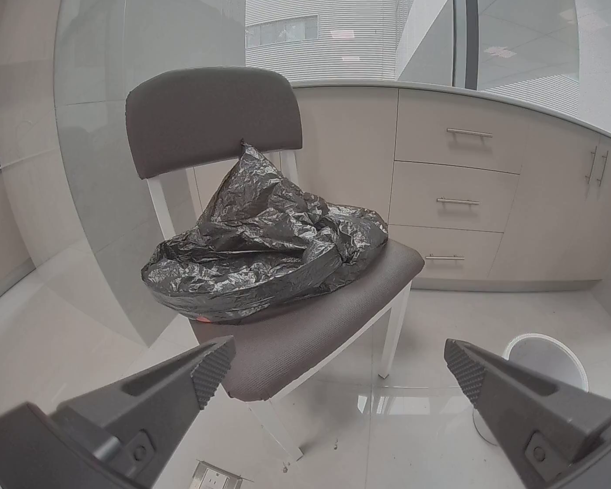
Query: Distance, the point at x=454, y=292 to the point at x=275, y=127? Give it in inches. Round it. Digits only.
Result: 38
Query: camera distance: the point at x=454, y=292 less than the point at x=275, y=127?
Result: No.
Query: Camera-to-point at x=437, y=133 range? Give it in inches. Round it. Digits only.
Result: 22
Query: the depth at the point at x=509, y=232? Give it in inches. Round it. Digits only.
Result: 25
